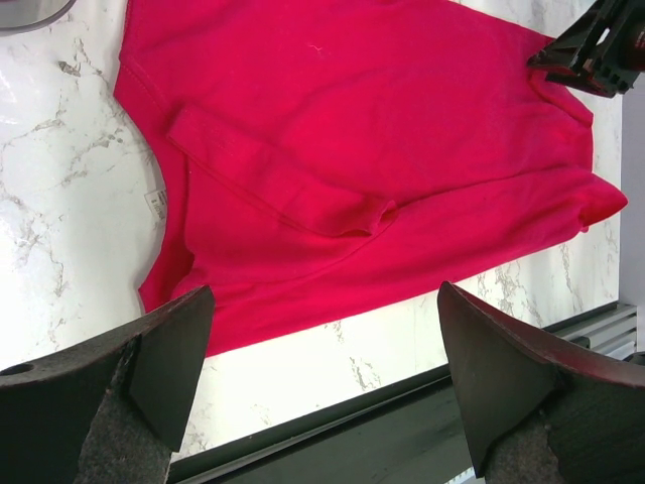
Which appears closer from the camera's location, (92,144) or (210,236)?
(92,144)

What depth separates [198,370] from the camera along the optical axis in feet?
0.427

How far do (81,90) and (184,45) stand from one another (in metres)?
0.077

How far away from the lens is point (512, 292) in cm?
52.5

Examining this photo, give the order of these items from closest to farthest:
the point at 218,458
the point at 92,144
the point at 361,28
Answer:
the point at 92,144 < the point at 218,458 < the point at 361,28

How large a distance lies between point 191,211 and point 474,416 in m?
0.236

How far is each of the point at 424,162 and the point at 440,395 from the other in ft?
0.870

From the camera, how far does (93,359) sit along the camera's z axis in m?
0.080

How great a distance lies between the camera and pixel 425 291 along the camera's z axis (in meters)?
0.425

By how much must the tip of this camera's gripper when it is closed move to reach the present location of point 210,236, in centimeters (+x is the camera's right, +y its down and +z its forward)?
(-8.7, -2.4, 14.7)

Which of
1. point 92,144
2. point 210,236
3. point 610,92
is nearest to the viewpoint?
point 92,144

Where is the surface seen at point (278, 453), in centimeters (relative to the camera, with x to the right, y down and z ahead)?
(-4.3, 18.4, 34.5)

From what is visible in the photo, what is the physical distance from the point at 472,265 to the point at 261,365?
0.892 ft

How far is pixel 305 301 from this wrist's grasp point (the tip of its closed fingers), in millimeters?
199

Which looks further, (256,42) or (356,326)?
(356,326)

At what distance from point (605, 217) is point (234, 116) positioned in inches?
22.15

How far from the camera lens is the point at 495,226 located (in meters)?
0.487

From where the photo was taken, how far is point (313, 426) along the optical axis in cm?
36.4

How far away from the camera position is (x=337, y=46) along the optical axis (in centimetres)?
35.2

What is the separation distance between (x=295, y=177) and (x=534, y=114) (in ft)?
1.243

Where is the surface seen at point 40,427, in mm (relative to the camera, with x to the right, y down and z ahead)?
(-44, 28, 60)

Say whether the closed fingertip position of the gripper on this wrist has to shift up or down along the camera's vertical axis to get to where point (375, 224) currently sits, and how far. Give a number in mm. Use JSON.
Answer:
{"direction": "up", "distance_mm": 35}

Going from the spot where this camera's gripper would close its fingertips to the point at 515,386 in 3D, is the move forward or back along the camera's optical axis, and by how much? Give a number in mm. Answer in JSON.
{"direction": "back", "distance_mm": 61}

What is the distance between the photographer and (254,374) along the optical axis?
328 mm

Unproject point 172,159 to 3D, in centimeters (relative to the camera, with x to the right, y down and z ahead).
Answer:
(-11.0, -6.0, 28.0)

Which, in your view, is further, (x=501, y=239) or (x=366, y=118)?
(x=501, y=239)

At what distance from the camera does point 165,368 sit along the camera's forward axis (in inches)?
4.15
